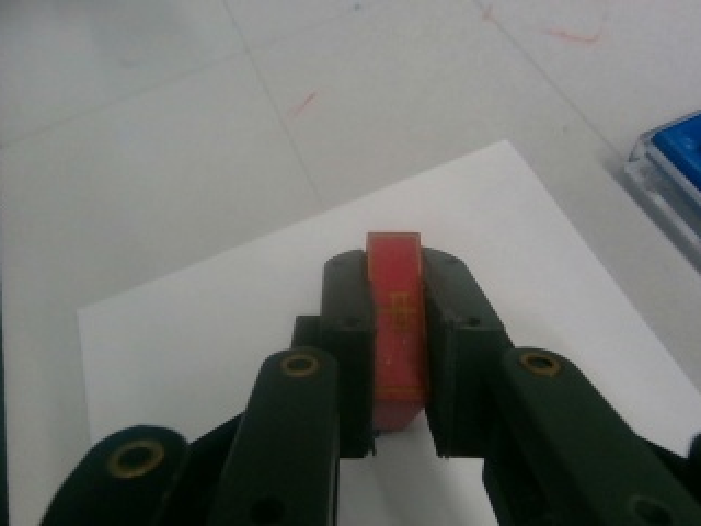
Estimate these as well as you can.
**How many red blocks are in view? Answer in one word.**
One

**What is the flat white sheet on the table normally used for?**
A sheet of paper is normally used for writing, drawing or printing on.

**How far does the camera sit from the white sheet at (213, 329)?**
5.5 inches

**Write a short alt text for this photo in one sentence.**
A dark robotic gripper holds a narrow red block above a white sheet of paper on a pale surface.

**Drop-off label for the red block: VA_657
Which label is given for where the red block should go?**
VA_657

